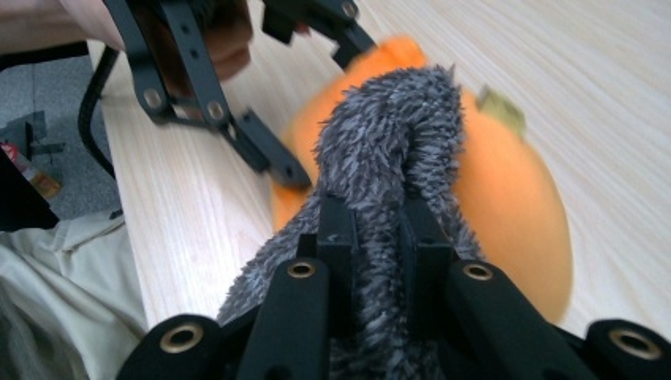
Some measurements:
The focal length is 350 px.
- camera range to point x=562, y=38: 30 centimetres
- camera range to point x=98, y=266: 32 centimetres
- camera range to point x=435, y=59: 30 centimetres
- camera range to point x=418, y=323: 8 centimetres
